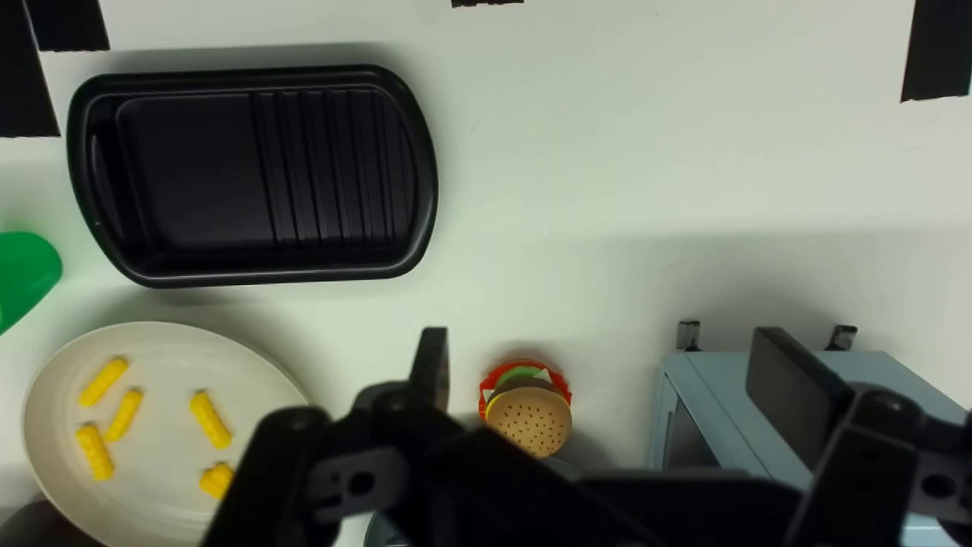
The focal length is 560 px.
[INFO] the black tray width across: 15.5 cm
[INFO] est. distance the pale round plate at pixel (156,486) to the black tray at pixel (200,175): 30.1 cm
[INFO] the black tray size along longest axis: 25.6 cm
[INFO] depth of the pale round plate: 51.5 cm
